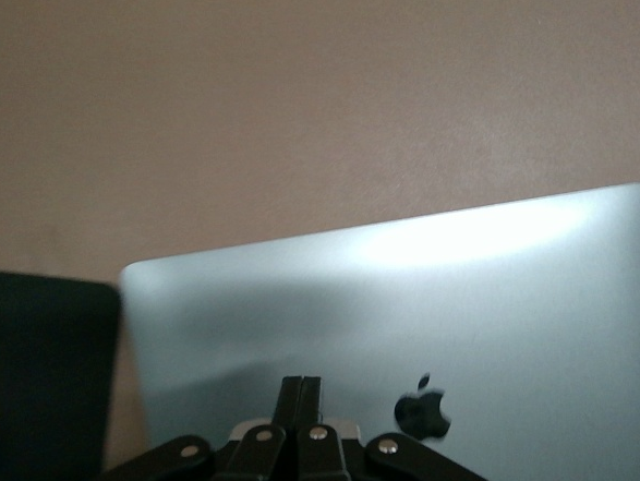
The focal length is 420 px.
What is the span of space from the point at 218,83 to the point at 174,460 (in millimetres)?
204

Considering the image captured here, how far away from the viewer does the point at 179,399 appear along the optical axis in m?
0.238

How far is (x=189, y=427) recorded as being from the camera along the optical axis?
238 millimetres

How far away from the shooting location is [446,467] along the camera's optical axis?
100mm

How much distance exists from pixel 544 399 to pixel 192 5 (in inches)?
11.96

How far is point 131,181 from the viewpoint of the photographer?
24.6 cm

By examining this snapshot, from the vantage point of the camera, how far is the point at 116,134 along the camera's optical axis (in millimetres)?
247

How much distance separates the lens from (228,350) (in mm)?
238

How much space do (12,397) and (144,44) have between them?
218mm

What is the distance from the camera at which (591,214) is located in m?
0.237

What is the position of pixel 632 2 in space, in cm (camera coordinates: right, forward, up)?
(18.2, 24.1, 13.9)

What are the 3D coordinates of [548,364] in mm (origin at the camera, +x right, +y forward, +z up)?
(130, 235, -71)

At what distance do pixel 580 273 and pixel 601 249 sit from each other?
0.060 ft

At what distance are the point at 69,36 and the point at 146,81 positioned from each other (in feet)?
0.172

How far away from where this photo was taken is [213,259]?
23.9cm

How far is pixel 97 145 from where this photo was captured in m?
0.247

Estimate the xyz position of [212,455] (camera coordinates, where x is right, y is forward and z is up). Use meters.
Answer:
(-0.029, 0.111, -0.057)

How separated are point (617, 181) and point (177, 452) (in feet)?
0.864
